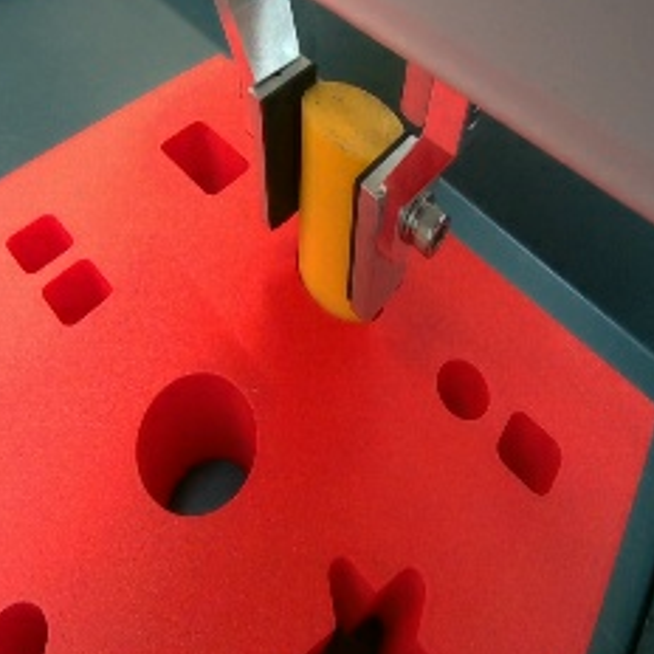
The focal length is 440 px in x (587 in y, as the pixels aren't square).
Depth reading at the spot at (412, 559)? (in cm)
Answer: About 12.4 cm.
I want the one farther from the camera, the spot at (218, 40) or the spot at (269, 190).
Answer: The spot at (218, 40).
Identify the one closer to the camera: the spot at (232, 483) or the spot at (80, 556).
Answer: The spot at (80, 556).
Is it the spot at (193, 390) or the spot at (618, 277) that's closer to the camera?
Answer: The spot at (193, 390).
